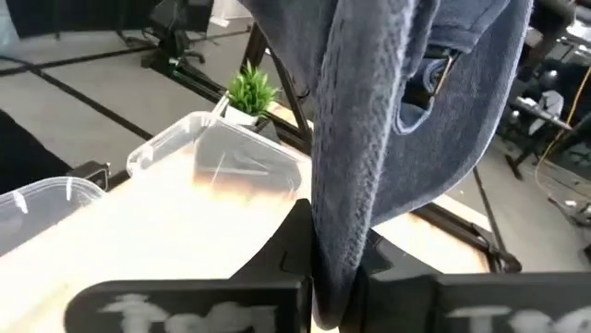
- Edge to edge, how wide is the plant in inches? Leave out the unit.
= 3.7
